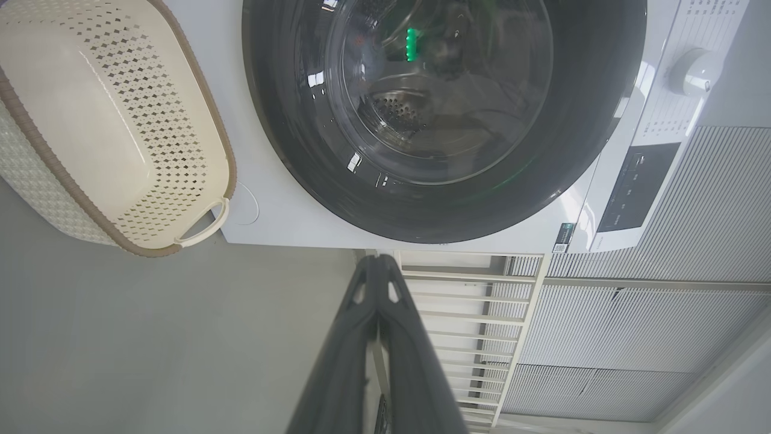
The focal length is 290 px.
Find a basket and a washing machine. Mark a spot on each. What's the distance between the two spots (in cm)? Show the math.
Basket: at (118, 163), depth: about 39.9 cm
Washing machine: at (459, 125), depth: about 42.3 cm
Gap in the image plane: about 48.4 cm
Depth gap = 42.3 - 39.9 = 2.4 cm
Total distance = sqrt(gap in the image plane^2 + depth gap^2) = sqrt(48.4^2 + 2.4^2) = 48.5 cm
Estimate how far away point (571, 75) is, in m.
0.333
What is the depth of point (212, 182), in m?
0.449
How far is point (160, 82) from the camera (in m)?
0.380
